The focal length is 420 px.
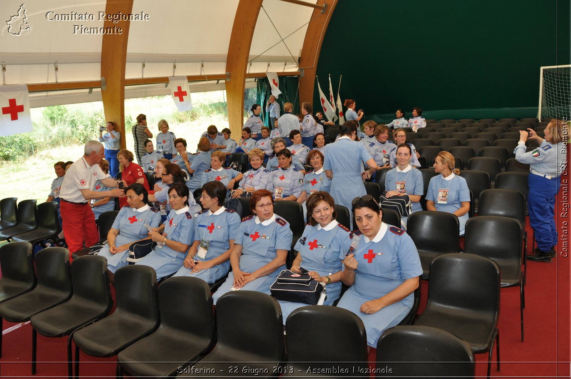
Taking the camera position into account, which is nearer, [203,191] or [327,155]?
[203,191]

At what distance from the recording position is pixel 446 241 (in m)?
3.70

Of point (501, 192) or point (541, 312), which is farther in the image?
point (501, 192)

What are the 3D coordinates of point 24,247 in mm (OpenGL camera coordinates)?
(-2465, -550, -4004)

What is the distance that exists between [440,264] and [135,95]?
8.86 metres

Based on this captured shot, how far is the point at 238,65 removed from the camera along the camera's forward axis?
39.1 feet

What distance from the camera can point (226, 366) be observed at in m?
2.60

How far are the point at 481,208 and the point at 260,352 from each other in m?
2.95

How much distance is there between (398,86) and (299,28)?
3979 millimetres

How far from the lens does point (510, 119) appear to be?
10734 mm

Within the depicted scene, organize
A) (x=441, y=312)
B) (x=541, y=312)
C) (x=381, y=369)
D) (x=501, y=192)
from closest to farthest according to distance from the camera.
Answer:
(x=381, y=369) < (x=441, y=312) < (x=541, y=312) < (x=501, y=192)

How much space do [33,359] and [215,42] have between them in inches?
384

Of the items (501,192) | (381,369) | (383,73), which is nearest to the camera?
(381,369)

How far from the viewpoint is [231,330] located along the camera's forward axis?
2717 mm

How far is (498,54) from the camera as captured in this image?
12828mm

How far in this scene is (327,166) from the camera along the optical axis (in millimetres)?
4910

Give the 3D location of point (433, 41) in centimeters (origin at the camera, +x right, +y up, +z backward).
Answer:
(472, 474, -1352)

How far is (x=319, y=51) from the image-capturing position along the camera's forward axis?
1541 cm

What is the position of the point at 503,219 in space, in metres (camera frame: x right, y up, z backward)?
(1.81, -0.25, -3.51)

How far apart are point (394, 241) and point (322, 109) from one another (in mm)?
13632

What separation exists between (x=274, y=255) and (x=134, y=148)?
23.3ft

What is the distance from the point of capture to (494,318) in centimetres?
270

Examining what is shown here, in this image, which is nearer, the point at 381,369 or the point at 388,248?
the point at 381,369
